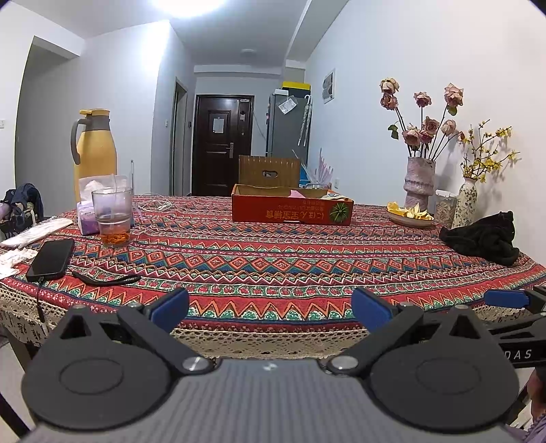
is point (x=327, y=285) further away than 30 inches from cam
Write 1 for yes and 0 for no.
0
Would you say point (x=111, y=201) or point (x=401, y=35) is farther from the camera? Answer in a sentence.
Point (x=401, y=35), it's more distant.
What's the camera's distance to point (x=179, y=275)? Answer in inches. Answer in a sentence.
I'd estimate 13.7 inches.
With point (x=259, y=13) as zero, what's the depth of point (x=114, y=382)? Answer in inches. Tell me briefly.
Something like -89.3 inches.
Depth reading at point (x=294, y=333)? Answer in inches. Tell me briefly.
Maybe 10.0 inches.
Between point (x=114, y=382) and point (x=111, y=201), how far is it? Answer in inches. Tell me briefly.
17.3 inches
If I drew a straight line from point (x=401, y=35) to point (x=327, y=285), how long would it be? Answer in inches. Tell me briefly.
About 59.8 inches.
